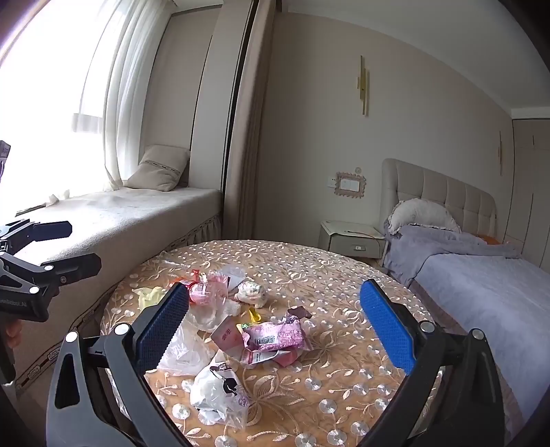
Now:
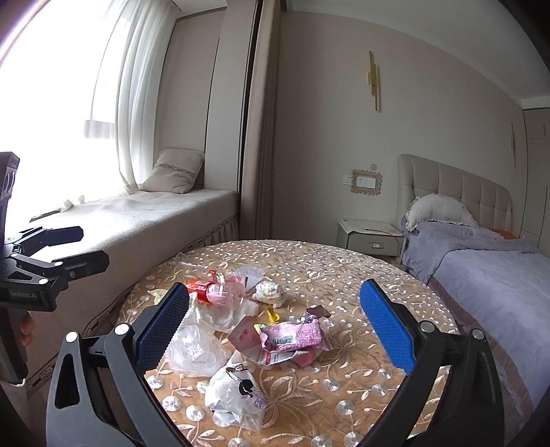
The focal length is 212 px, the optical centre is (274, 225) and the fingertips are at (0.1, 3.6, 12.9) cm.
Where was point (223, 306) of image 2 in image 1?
[206, 305]
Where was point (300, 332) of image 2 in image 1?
[282, 332]
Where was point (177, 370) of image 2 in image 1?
[162, 369]
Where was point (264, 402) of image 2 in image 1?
[248, 401]
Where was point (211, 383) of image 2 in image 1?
[196, 381]
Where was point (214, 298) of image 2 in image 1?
[197, 298]
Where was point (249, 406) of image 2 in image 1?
[234, 405]
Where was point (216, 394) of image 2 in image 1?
[201, 393]
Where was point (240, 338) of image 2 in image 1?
[223, 337]
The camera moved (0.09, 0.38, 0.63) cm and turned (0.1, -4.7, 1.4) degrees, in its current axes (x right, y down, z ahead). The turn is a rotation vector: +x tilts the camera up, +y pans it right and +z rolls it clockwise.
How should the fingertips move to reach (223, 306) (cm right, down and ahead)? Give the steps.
Same point in image 1: (206, 305)
Lens distortion: small
Without the rotation = (206, 305) rotated by (-0.1, 4.7, -1.4) degrees = (227, 305)
Parallax in x = 227 - 223 = 4 px, too small to triangulate
Depth by eye ~ 35.6 cm
Right of the camera ~ -9.1 cm
Down from the camera ~ 14.5 cm
From the fingertips = (right, down, depth) - fingertips = (-9.1, 14.5, 35.6) - (0.1, 3.6, 12.9) = (-9.2, 10.9, 22.7) cm
Between the fingers? no
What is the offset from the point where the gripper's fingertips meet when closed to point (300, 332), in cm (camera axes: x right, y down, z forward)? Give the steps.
Same point in image 1: (282, 332)
Lens distortion: too large to triangulate
Depth by eye ~ 27.3 cm
Right of the camera ~ 3.7 cm
Down from the camera ~ 15.2 cm
From the fingertips = (right, down, depth) - fingertips = (3.7, 15.2, 27.3) - (0.1, 3.6, 12.9) = (3.6, 11.6, 14.4) cm
Between the fingers? no
